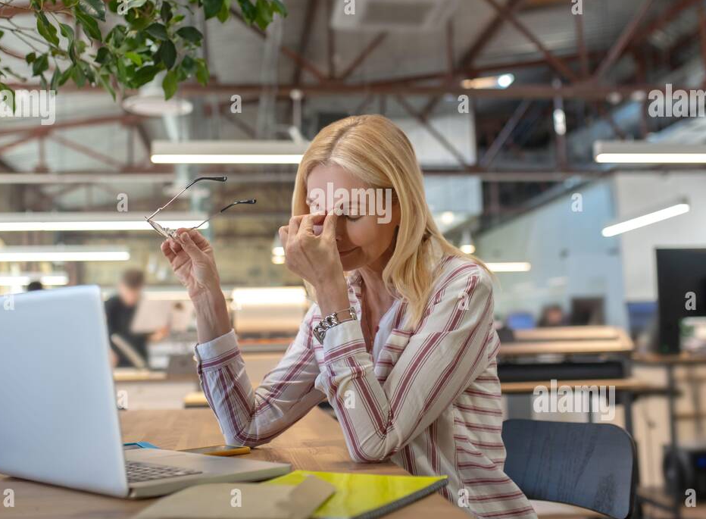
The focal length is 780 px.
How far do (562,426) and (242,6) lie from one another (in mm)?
1087

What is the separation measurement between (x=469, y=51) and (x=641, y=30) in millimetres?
2201

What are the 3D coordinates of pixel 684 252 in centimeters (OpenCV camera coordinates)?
(199, -4, 469)

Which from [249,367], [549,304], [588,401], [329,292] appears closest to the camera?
[329,292]

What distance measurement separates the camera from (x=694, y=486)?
5524 mm

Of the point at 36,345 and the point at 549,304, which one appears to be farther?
the point at 549,304

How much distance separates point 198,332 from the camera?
5.18ft

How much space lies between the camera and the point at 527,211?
43.6ft

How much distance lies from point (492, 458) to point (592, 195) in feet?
37.3

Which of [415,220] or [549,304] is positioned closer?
[415,220]

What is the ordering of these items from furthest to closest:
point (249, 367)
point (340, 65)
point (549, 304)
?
point (549, 304), point (340, 65), point (249, 367)

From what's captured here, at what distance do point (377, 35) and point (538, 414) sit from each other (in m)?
4.80

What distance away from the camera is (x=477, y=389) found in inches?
54.8

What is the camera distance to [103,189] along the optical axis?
14.0 meters

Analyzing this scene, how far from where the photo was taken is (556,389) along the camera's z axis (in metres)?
4.35

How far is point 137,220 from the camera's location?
5.62 metres

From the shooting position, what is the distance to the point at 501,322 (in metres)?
8.11

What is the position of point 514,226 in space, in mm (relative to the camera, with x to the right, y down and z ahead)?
(2835, -586, 13708)

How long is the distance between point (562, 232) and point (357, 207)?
452 inches

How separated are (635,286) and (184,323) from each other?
6.76 meters

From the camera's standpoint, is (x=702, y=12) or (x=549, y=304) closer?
(x=702, y=12)

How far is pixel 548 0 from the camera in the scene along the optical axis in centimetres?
893

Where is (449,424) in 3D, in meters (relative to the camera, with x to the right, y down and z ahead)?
(0.17, 0.29, 1.36)
